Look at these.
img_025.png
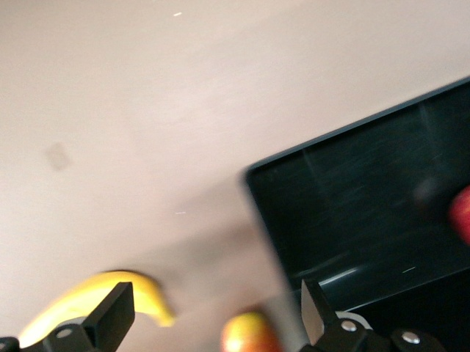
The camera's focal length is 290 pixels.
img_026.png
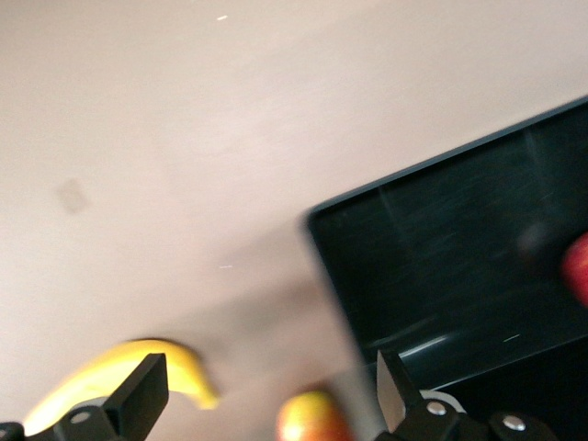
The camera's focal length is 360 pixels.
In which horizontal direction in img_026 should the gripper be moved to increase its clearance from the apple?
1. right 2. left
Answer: 2
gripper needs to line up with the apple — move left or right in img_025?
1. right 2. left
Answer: 1
